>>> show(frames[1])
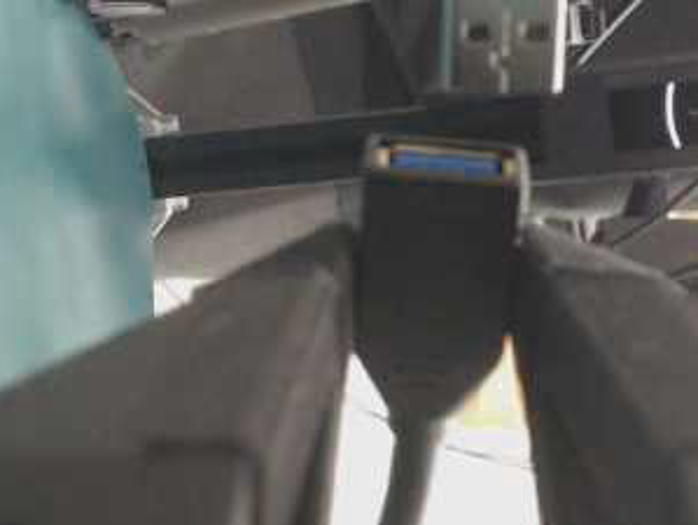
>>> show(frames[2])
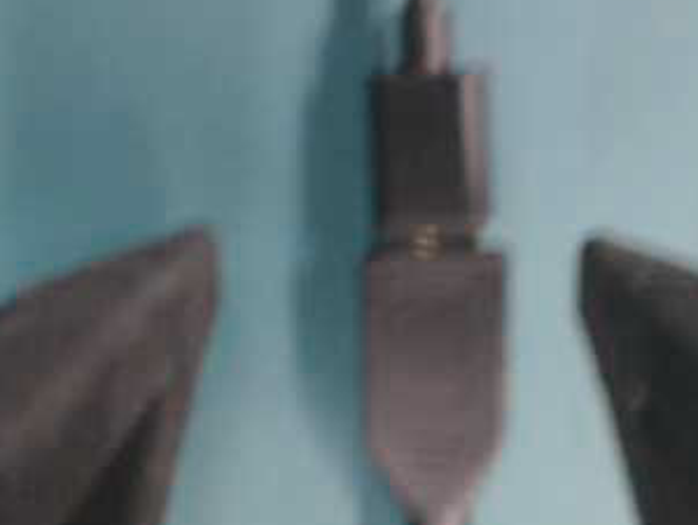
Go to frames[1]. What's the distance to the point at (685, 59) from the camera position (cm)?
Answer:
The point at (685, 59) has a depth from the camera of 44.8 centimetres.
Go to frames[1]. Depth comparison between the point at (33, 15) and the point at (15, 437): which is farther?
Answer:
Depth comparison of the point at (33, 15) and the point at (15, 437): the farther is the point at (33, 15).
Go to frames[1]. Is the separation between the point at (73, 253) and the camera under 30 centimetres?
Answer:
nope
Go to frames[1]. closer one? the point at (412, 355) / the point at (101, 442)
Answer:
Of the point at (412, 355) and the point at (101, 442), the lower depth value goes to the point at (101, 442).
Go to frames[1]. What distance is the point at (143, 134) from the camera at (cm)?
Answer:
The point at (143, 134) lies at roughly 50.6 centimetres from the camera.
